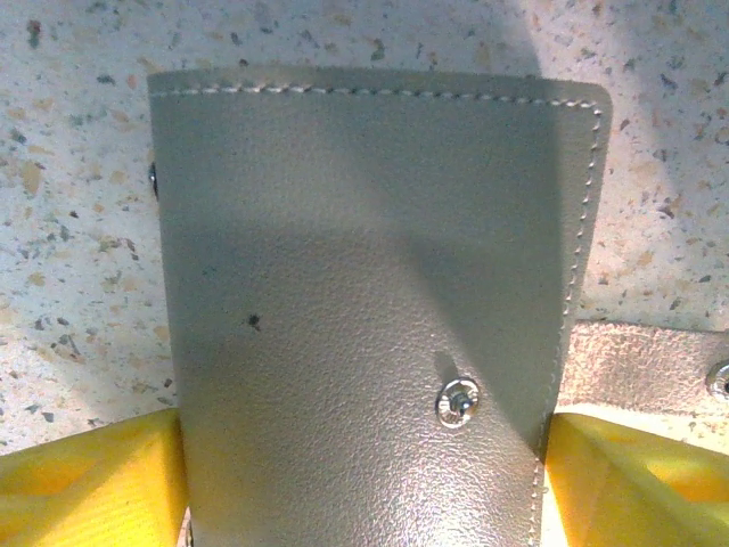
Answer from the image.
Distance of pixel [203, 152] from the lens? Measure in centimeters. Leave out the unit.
6.4
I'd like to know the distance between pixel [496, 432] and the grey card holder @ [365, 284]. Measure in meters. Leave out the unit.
0.039
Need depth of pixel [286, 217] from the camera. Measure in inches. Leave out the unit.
2.6
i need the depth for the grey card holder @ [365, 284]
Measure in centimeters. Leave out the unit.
6.9
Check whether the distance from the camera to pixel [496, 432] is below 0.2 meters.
Yes
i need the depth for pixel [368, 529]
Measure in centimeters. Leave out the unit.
8.2
